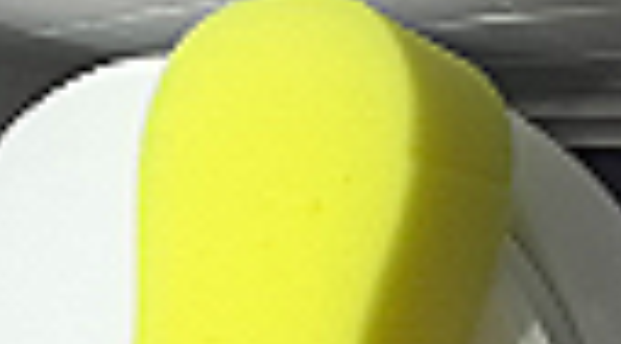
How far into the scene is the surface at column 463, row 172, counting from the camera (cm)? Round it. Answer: 17 cm
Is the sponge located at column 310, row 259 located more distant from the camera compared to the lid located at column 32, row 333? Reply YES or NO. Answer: NO
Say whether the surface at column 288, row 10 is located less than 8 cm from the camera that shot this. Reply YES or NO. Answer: NO
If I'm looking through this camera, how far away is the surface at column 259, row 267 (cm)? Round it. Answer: 18 cm
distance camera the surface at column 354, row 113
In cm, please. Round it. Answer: 17 cm
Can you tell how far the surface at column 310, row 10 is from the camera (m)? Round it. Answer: 0.19 m
